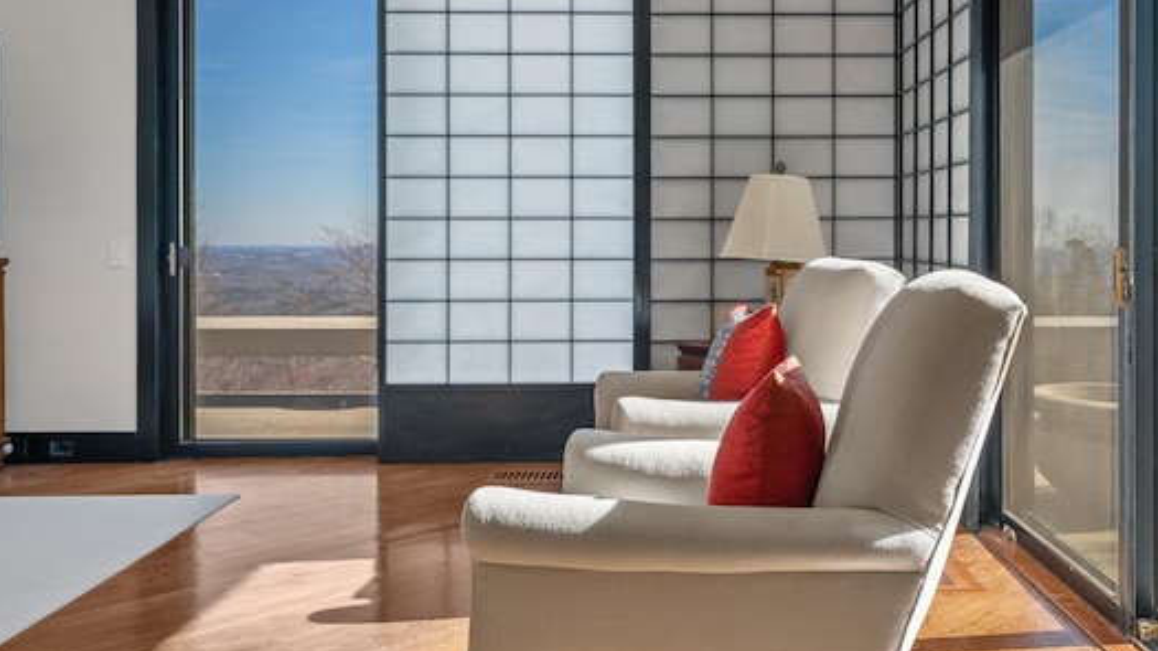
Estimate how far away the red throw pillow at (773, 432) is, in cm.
177.5
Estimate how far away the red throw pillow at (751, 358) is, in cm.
292.0
